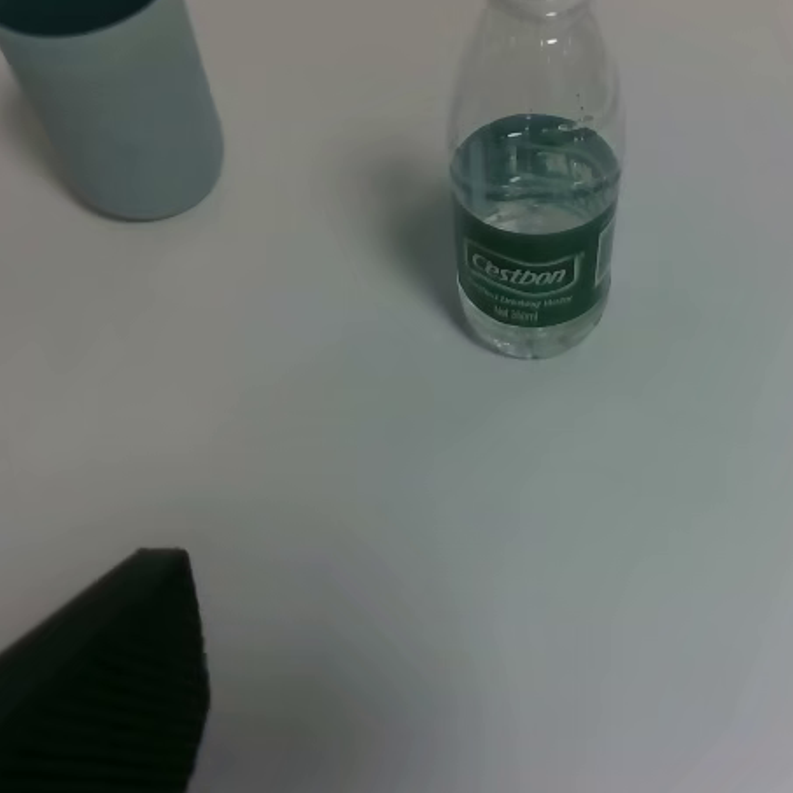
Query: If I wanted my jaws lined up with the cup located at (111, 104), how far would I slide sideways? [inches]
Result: left by 6.1
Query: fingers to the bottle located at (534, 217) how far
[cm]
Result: 24.6
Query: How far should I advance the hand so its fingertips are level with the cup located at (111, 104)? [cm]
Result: 31.1
